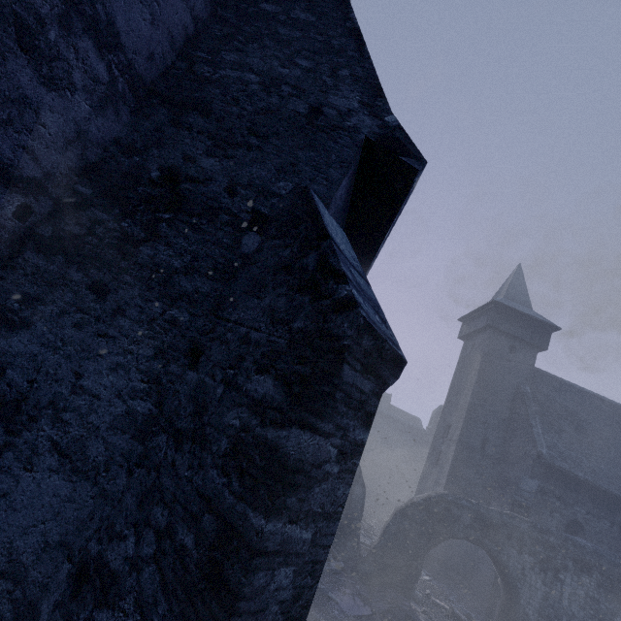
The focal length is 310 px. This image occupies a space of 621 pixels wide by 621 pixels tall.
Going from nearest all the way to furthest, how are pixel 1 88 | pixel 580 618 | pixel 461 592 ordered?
pixel 1 88 → pixel 580 618 → pixel 461 592

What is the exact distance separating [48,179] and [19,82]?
0.75 metres

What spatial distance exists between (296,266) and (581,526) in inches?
779

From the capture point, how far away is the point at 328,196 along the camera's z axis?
3.11 metres

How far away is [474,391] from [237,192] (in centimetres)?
1913

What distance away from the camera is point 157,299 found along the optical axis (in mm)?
2752

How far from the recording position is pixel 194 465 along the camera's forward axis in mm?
1952

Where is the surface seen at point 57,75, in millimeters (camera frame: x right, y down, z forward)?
(-2123, -1976, 2607)

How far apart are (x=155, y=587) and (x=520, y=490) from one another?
17.3 m

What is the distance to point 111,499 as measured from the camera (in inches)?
87.4

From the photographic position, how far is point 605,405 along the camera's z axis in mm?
19281

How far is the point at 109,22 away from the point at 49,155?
52.0 inches

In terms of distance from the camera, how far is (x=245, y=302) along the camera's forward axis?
249cm

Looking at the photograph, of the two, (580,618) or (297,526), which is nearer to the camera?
(297,526)

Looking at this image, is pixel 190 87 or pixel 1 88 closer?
pixel 1 88

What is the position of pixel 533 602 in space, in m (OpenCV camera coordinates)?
(7.08, 9.27, 9.88)

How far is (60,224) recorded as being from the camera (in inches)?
117

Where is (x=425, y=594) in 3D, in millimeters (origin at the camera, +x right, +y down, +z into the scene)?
(4377, 10805, 11820)

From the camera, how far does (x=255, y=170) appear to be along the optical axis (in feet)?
10.5

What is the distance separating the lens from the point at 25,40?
233 cm

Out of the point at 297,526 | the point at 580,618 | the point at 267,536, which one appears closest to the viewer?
the point at 267,536

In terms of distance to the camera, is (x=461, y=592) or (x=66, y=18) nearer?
(x=66, y=18)

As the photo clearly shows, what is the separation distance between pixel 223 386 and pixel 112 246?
72.4 inches
